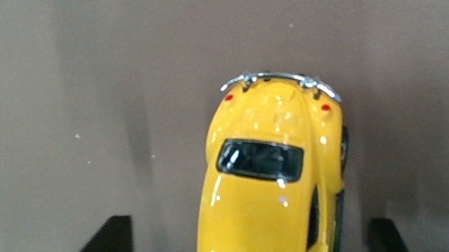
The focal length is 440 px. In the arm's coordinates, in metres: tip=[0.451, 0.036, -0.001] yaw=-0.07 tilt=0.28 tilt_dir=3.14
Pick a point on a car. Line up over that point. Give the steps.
Car: at (272, 217)
Where the gripper would land: (254, 231)
Error right in the picture: about 0.017 m
Error up in the picture: about 0.022 m
Picture right, in the arm's axes = (cos(yaw), sin(yaw)) = (cos(-0.07), sin(-0.07)) = (0.998, -0.070)
Picture up, in the arm's axes = (-sin(yaw), cos(yaw)) = (0.070, 0.998)
Move = error right * picture right + error up * picture up = 0.017 * (0.998, -0.070) + 0.022 * (0.070, 0.998) = (0.019, 0.021) m
Target = tip + move = (0.451, 0.036) + (0.019, 0.021) = (0.470, 0.057) m
Distance to move = sqrt(0.019^2 + 0.021^2) = 0.028 m
Lined up already (within 0.02 m)? 0.028 >= 0.02, so no
